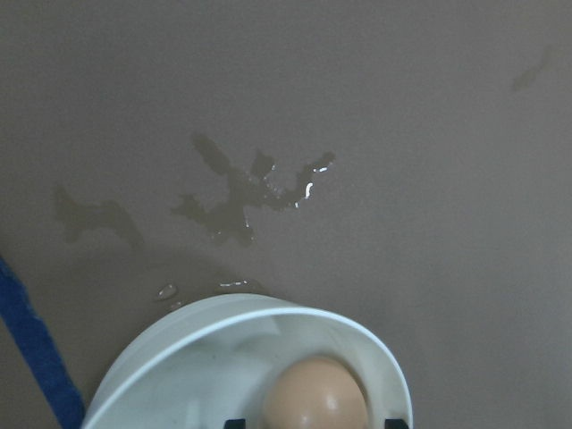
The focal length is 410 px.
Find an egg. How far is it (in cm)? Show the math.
Pixel: (316, 395)
Edge pixels: (268, 392), (362, 392)
Span in the image = 362 − 268 = 94 px
Real span ≈ 3.8 cm
Depth = focal length × real span / span in the image = 410 × 3.8 / 94 = 16.6 cm
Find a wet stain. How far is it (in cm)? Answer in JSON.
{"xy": [80, 218], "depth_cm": 13.9}
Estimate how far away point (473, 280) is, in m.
0.227
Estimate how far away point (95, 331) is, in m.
0.148
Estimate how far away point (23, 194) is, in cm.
13.1
